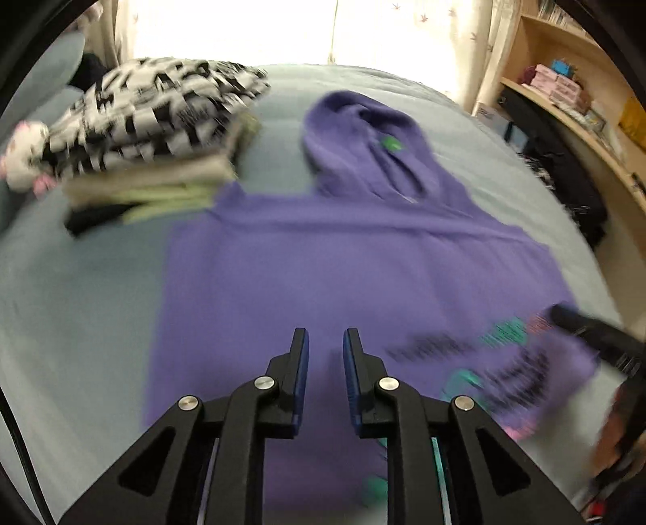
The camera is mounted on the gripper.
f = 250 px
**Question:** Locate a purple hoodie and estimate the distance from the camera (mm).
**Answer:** x=355, y=267, 222 mm

